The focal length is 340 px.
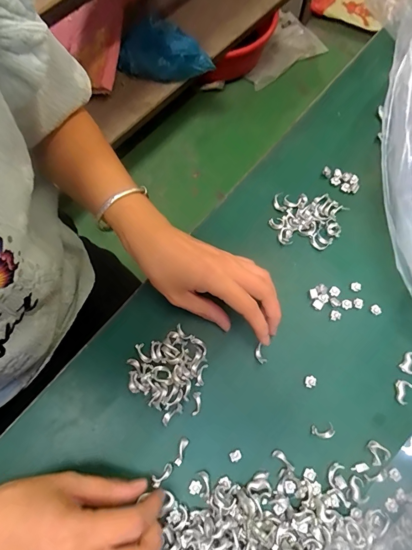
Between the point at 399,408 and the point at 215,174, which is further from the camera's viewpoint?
the point at 215,174

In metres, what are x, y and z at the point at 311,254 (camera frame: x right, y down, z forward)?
(0.105, -0.021, 0.345)

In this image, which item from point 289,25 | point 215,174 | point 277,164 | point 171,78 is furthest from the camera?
point 289,25

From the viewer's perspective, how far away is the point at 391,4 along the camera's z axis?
1.362 ft

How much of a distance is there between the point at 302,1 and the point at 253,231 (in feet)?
5.08

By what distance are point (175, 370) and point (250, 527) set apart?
13.0 cm

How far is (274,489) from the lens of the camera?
278 mm

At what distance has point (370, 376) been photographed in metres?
0.31

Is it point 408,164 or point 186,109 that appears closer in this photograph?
point 408,164

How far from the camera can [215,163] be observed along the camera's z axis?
48.54 inches

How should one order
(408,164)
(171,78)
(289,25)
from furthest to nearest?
(289,25) → (171,78) → (408,164)

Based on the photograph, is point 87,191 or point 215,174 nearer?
point 87,191

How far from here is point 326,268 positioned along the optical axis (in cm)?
34.0

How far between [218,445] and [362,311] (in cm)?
18.0

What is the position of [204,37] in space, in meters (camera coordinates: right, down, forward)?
(-0.006, -0.867, 1.261)

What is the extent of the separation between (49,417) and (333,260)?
0.30 m

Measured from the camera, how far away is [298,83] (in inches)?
52.72

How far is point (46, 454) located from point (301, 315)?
0.823ft

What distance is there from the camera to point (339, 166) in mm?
371

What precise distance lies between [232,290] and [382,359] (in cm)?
15.8

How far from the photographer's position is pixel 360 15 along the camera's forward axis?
1374 millimetres

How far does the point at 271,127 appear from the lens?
1292 mm

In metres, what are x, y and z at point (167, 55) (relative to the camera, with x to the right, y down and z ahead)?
(-0.113, -0.646, 1.018)
